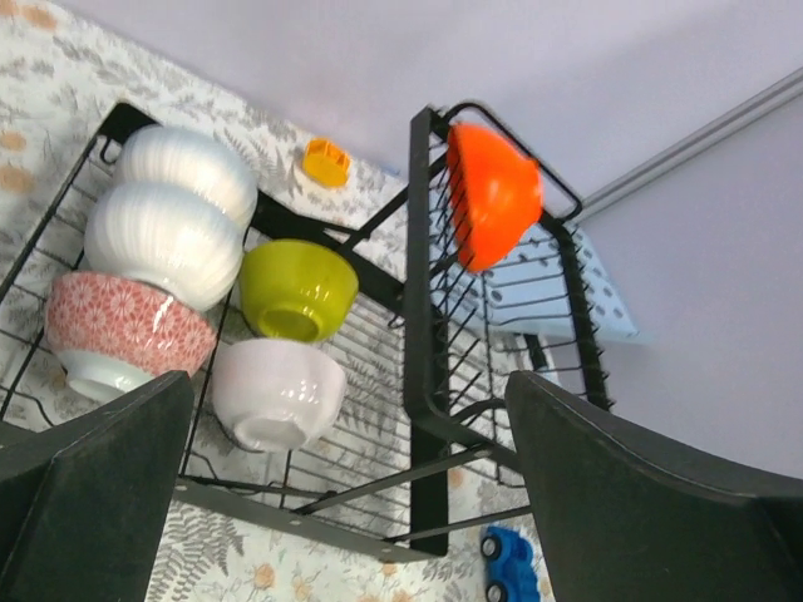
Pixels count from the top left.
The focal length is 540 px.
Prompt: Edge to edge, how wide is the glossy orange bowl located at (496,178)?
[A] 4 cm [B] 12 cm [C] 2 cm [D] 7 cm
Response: [D]

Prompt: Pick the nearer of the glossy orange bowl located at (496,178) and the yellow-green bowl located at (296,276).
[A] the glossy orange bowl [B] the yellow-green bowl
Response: [A]

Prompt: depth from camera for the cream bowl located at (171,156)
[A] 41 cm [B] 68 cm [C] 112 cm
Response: [A]

